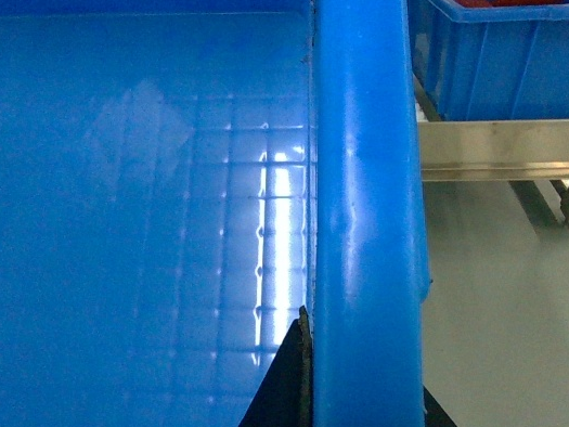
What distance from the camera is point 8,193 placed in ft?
0.827

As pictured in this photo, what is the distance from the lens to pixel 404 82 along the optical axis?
78 mm

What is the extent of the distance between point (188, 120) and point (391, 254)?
21.3 cm

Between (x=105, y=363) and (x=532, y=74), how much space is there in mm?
682

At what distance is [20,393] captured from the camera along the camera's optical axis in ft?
0.703

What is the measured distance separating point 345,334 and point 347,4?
2.37 inches

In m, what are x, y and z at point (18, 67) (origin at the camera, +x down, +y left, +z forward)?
(-0.093, 0.169, 0.278)

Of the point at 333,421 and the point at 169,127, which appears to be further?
the point at 169,127

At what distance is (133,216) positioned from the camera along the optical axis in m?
0.242

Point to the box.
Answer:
[367, 173]

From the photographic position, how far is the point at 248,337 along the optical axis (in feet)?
0.716

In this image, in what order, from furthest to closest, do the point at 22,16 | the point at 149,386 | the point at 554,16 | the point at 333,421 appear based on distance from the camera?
the point at 554,16 > the point at 22,16 > the point at 149,386 > the point at 333,421

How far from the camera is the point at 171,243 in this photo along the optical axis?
236mm

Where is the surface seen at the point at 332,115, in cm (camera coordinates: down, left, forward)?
(-1.7, -0.8, 7.7)

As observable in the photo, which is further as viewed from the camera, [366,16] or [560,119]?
[560,119]

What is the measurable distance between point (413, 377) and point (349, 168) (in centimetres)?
3.4

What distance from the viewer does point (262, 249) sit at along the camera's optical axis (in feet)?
0.764

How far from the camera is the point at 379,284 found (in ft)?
0.221
